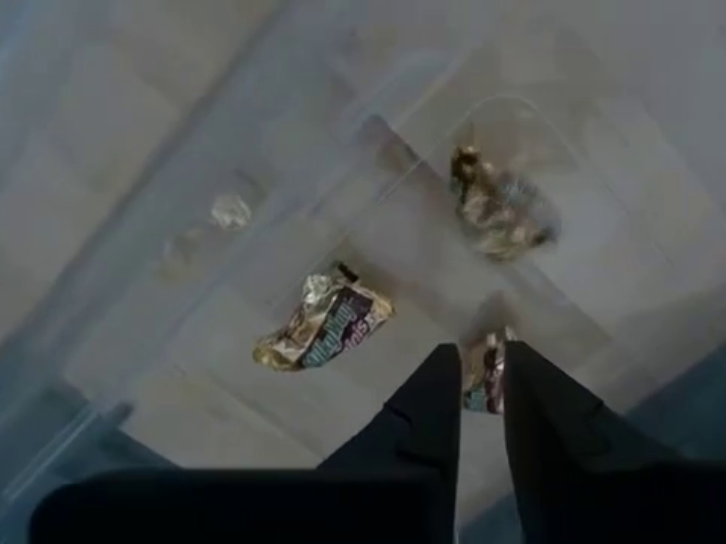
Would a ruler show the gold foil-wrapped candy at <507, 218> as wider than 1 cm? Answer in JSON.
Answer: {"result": true}
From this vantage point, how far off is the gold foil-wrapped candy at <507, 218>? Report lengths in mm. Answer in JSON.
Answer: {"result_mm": 182}
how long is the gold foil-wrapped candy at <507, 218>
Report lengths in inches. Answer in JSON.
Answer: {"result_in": 1.7}
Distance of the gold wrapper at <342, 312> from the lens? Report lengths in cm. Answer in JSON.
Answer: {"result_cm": 18.5}
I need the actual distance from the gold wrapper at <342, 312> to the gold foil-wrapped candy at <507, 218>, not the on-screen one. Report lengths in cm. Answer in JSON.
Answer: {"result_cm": 7.1}
